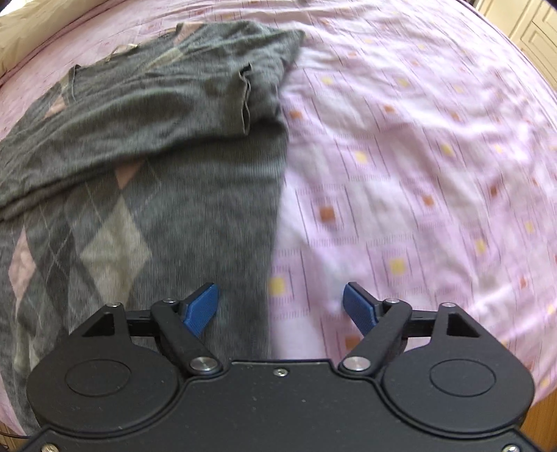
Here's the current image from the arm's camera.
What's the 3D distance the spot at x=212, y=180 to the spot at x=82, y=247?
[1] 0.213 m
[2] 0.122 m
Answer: 2
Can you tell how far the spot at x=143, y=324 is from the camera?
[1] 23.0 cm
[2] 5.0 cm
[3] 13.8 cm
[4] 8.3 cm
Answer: 4
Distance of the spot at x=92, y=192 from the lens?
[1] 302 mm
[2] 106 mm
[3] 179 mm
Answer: 3
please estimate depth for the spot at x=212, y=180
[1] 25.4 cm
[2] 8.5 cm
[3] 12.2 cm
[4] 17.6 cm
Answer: 4
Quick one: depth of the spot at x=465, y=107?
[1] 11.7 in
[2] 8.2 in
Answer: 2
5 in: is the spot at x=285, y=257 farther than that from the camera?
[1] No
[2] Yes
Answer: 2
